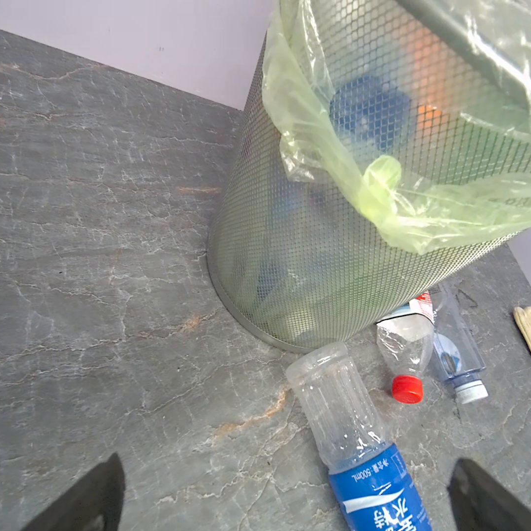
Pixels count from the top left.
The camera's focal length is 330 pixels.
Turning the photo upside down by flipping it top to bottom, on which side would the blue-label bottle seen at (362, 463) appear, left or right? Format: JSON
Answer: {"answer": "right"}
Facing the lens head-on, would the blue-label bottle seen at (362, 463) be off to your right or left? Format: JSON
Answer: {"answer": "left"}
